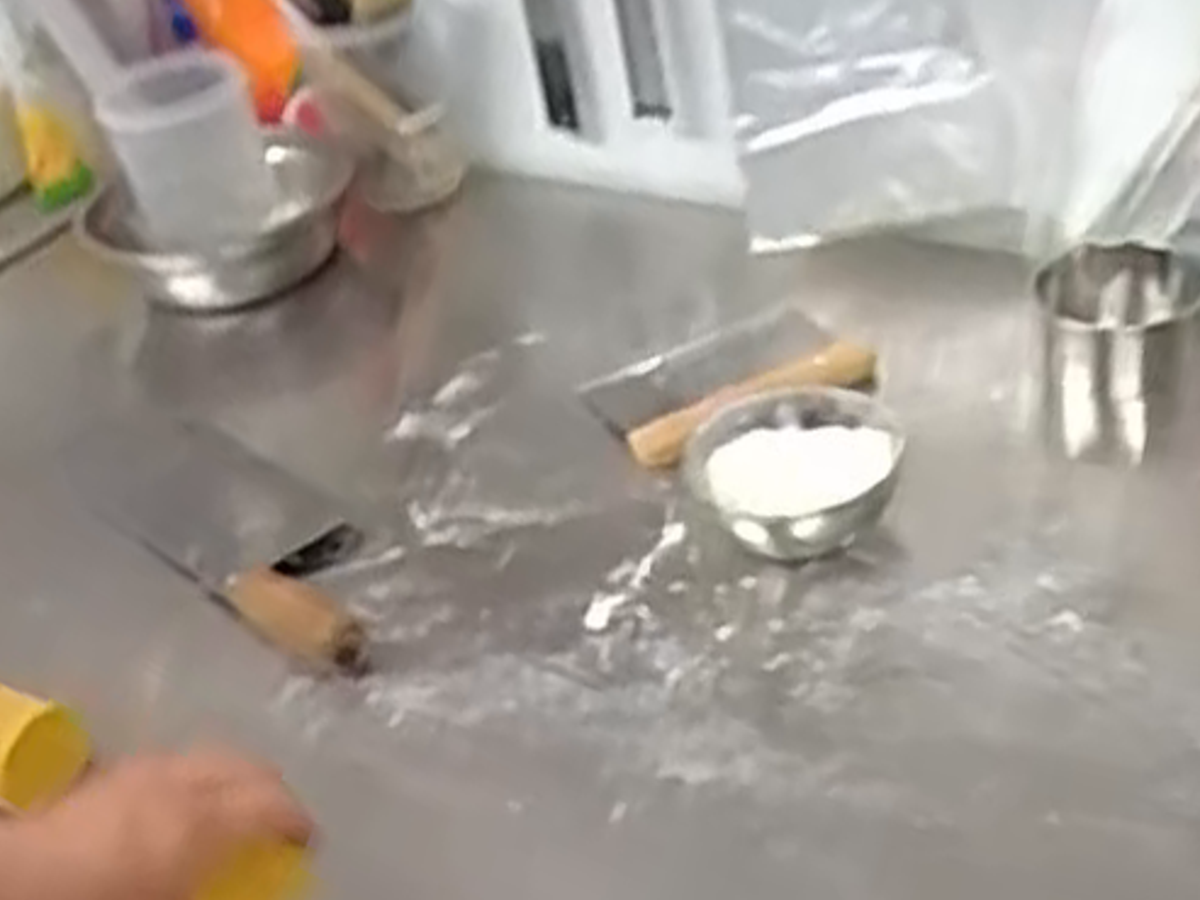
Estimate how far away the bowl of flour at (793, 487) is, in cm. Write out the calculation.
Endpoints: (683, 475), (898, 475)
Real size: about 11.3 cm
Apparent size = 898 - 683 = 215 px
Focal length: about 1760 px
Distance from the camera = focal length * real size / apparent size = 1760 * 11.3 / 215 = 92.5 cm
